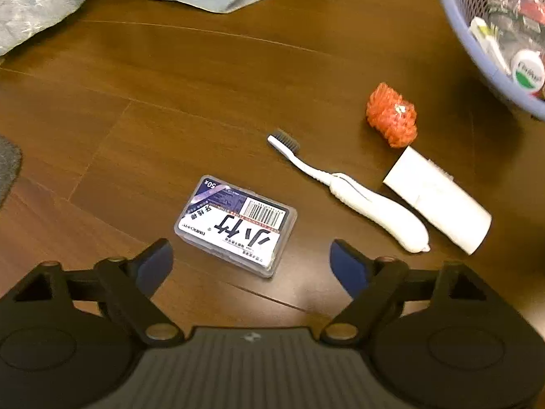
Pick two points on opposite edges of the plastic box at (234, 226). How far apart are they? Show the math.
True size ≈ 6.0 cm
Endpoints: (221, 258), (249, 191)
Apparent size = √((249 - 221)² + (258 - 191)²) = 73 px
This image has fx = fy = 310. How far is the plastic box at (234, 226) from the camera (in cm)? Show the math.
Depth = focal length × true size / apparent size = 310 × 6.0 / 73 = 25.5 cm
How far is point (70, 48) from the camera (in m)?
0.426
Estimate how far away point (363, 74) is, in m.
0.329
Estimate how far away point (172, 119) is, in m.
0.326
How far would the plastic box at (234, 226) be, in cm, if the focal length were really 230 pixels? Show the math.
Depth = focal length × true size / apparent size = 230 × 6.0 / 73 = 18.9 cm
